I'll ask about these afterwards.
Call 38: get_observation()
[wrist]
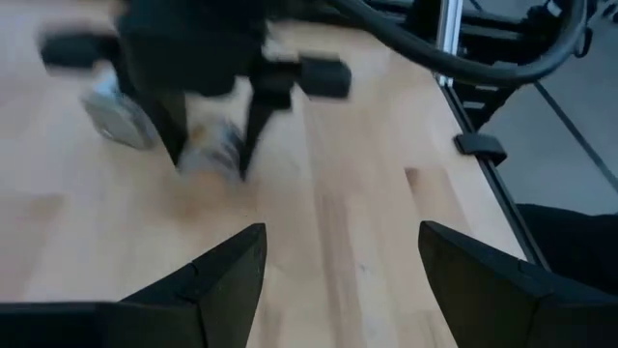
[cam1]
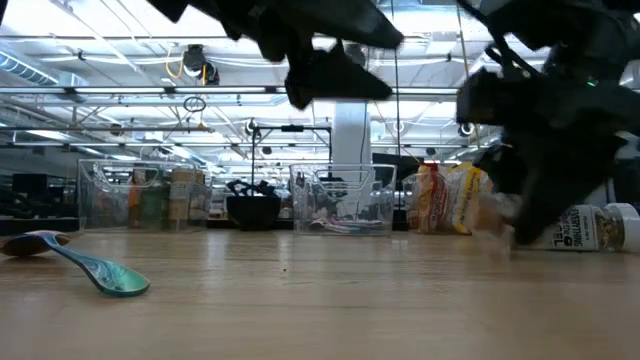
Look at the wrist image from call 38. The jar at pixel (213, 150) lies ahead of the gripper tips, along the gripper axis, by 11.6 cm.
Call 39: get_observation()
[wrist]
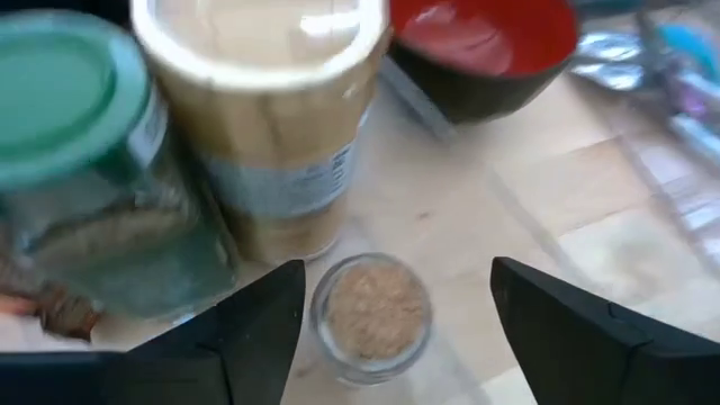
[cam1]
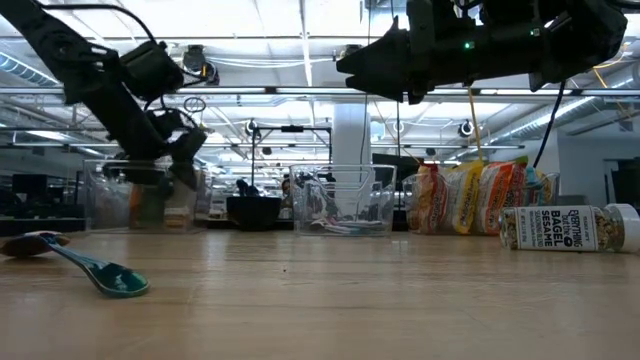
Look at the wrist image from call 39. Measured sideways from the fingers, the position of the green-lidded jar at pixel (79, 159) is 6.4 cm to the left.
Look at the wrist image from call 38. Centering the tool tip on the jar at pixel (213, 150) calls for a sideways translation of 7.9 cm to the left.
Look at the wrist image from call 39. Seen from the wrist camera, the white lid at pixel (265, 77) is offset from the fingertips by 3.0 cm to the left.
